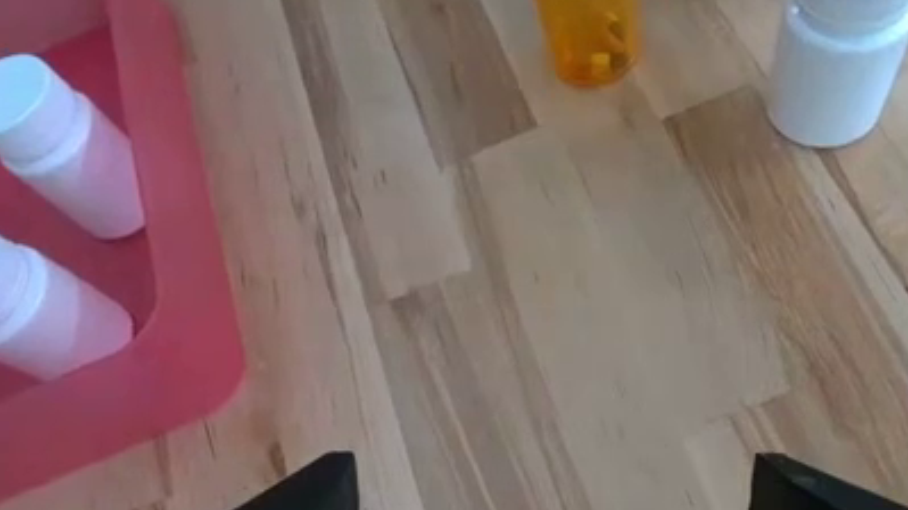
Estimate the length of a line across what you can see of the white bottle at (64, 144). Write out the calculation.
True size ≈ 3.9 cm
Opposite edges: (28, 183), (98, 109)
Apparent size = √((98 − 28)² + (183 − 109)²) = 102 px
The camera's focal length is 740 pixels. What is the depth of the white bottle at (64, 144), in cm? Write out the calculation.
Distance = focal length × true size ÷ apparent size = 740 × 3.9 ÷ 102 = 28.3 cm
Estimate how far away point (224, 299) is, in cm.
28.6
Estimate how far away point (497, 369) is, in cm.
26.1
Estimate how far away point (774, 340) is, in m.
0.245
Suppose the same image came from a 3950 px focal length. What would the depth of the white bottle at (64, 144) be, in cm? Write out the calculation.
Distance = focal length × true size ÷ apparent size = 3950 × 3.9 ÷ 102 = 151.0 cm
